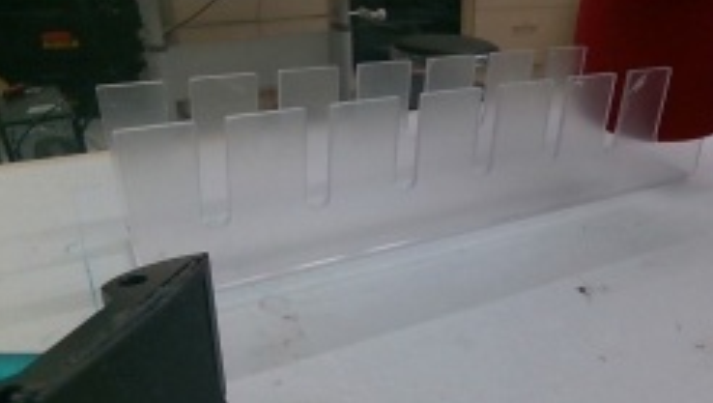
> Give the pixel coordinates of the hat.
Not in this picture.
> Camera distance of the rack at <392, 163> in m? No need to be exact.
0.3 m.
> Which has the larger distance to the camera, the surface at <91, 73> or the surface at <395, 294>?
The surface at <91, 73>.
